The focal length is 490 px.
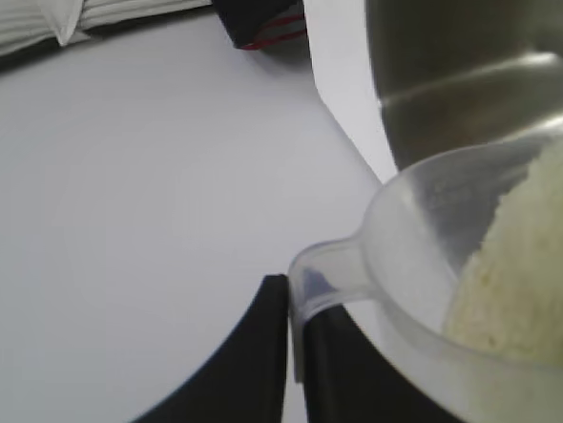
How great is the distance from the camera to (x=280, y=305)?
10.3cm

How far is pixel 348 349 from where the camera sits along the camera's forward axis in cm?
8.6

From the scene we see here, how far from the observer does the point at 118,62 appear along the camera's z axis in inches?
32.22

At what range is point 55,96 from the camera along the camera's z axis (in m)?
0.773

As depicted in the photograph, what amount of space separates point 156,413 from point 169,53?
0.826 metres

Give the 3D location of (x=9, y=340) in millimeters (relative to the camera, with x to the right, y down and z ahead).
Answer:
(-274, 130, 513)

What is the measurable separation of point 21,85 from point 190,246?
46.4 cm

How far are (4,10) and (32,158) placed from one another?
0.320 meters

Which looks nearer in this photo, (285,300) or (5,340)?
(285,300)

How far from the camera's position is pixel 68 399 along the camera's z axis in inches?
18.59

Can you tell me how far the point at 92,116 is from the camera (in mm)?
734

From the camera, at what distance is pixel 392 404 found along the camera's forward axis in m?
0.069

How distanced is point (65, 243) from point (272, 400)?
57.1 centimetres

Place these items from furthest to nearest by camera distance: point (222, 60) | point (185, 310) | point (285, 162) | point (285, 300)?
point (222, 60), point (285, 162), point (185, 310), point (285, 300)

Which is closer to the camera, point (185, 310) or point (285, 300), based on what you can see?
point (285, 300)

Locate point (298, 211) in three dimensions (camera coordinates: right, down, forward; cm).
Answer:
(2.0, 0.0, 57.6)

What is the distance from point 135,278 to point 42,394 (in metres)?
0.136

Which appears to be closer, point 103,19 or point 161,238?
point 161,238

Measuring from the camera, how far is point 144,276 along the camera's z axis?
0.542 meters

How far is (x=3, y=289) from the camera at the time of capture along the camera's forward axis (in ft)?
1.812

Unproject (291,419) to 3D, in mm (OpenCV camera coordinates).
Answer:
(8, 163, 394)

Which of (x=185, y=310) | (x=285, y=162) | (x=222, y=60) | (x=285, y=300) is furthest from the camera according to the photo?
(x=222, y=60)

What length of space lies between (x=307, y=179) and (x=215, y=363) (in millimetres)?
534
